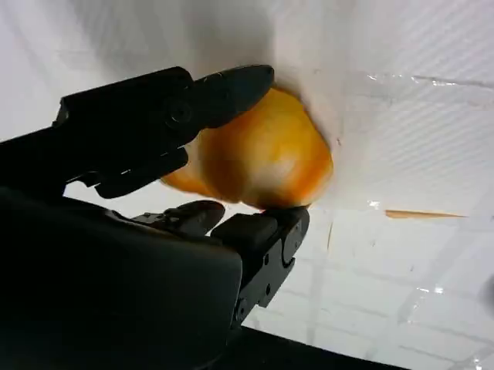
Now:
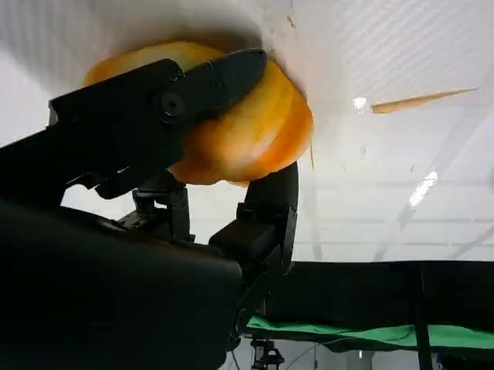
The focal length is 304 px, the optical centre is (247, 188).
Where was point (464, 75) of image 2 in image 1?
[457, 204]
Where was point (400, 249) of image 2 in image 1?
[393, 351]
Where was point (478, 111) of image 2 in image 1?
[469, 234]
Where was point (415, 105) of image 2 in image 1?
[419, 217]
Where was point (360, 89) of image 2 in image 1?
[377, 196]
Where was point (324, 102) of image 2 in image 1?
[348, 199]
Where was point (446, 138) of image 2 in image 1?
[442, 250]
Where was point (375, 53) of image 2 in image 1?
[392, 174]
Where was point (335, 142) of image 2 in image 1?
[350, 231]
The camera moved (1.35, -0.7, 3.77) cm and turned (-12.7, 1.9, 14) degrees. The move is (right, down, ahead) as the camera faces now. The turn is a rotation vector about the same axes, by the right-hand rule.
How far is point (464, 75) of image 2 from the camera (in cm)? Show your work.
In image 1: (457, 204)
Lens distortion: small
With the camera's turn undone = (457, 204) rotated by (12.7, -1.9, -14) degrees = (438, 86)
Shift in x = 438 - 464 = -26 px
Pixels from centre = 438 - 247 = 191 px
Depth = (focal length × move right - pixels from centre × move ahead) / shift = (304 × 1.35 - 191 × 3.77) / (-26) = (410.4 - 720.07) / (-26) = -309.67 / (-26) = 11.9 cm
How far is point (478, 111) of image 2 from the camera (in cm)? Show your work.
In image 1: (469, 234)
Lens distortion: small
With the camera's turn undone = (469, 234) rotated by (12.7, -1.9, -14) degrees = (452, 113)
Shift in x = 452 - 478 = -26 px
Pixels from centre = 452 - 247 = 205 px
Depth = (focal length × move right - pixels from centre × move ahead) / shift = (304 × 1.35 - 205 × 3.77) / (-26) = (410.4 - 772.85) / (-26) = -362.45 / (-26) = 13.9 cm
